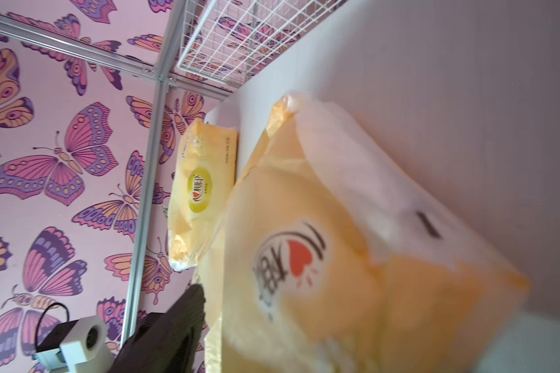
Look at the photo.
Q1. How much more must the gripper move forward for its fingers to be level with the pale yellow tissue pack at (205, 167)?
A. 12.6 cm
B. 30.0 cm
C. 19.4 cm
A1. A

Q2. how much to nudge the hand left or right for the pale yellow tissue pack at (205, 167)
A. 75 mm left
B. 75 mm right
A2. A

